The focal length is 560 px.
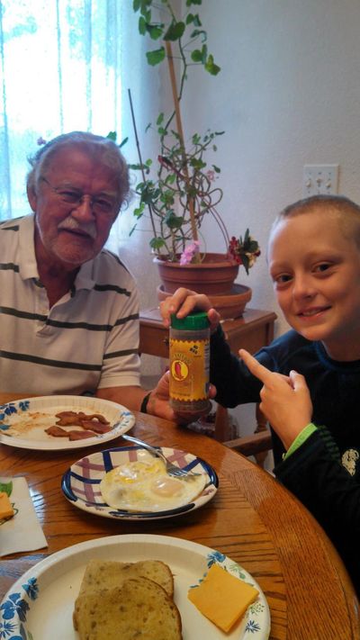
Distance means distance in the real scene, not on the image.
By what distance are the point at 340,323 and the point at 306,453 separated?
10.8 inches

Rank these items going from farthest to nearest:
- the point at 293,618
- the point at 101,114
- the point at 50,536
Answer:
the point at 101,114 → the point at 50,536 → the point at 293,618

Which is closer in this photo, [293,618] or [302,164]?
[293,618]

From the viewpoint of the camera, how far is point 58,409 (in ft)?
3.67

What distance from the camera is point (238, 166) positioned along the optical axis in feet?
7.31

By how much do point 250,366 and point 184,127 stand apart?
175 centimetres

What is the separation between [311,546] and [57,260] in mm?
948

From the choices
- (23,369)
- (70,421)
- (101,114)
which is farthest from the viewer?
(101,114)

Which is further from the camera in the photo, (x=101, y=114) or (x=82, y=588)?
(x=101, y=114)

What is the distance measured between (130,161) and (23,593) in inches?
79.8

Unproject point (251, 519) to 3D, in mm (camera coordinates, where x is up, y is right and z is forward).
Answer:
(-263, 94, 732)

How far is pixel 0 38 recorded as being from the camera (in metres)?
1.77

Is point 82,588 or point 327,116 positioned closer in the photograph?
point 82,588

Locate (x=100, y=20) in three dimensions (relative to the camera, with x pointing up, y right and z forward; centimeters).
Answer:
(111, -29, 205)

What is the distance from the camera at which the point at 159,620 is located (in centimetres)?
53

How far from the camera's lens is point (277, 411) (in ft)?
2.93

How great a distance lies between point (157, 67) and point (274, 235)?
1578 mm

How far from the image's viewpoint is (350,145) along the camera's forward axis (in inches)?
74.9

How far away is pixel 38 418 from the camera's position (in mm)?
1070

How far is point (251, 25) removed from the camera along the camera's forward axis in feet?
6.89

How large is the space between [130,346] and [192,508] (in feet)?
2.49

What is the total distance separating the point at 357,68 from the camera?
6.05 feet

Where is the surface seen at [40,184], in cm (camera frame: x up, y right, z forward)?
(32, -33, 134)
